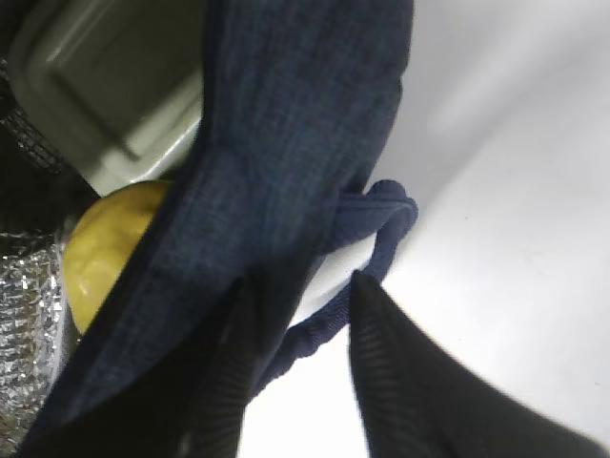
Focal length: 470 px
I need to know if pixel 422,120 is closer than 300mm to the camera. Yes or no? Yes
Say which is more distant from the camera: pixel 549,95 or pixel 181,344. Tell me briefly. Of the pair pixel 549,95 and pixel 181,344, the one farther out is pixel 549,95.
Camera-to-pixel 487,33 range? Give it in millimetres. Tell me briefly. From where the picture was taken, pixel 487,33 is about 236mm away.
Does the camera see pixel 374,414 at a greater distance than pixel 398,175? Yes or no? No
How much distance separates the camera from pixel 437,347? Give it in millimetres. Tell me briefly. In camera coordinates, pixel 437,347 has a depth of 84mm.
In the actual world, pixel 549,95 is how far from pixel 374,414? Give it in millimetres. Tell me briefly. The straight-line distance between pixel 549,95 and pixel 374,414 is 198mm.
